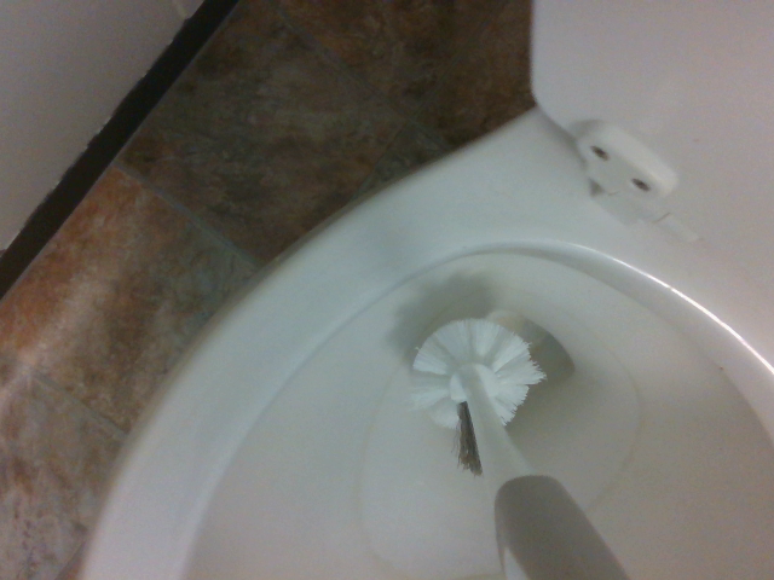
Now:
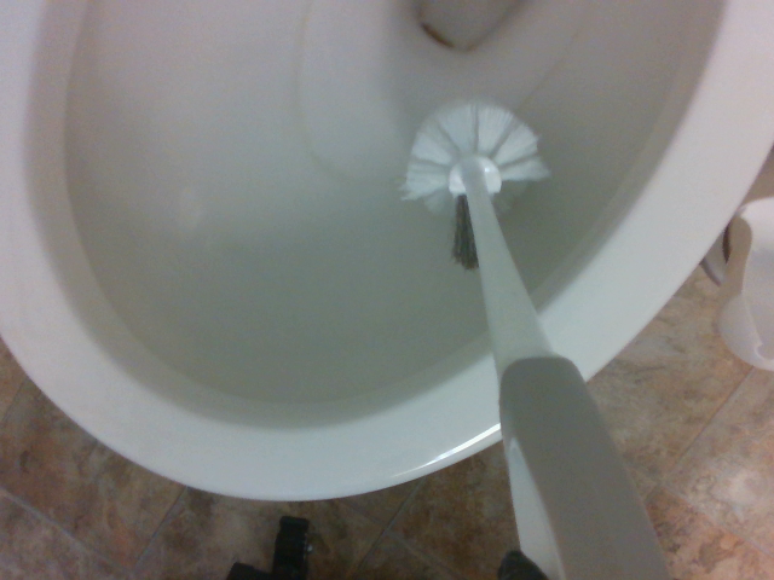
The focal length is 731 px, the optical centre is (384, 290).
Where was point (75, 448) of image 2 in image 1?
out of view
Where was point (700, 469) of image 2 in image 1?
out of view
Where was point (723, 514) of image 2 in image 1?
out of view
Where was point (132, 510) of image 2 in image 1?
out of view
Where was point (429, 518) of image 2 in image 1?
out of view
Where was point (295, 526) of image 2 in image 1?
out of view
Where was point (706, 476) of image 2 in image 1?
out of view
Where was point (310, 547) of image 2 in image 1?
out of view
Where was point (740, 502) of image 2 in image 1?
out of view
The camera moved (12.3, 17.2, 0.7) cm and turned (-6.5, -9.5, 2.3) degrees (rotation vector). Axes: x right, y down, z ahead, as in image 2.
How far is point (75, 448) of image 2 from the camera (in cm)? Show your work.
Same point in image 1: out of view, so can't triangulate
Estimated depth ≈ 75.8 cm
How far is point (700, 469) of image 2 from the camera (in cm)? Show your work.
Same point in image 1: out of view, so can't triangulate
Estimated depth ≈ 73.4 cm
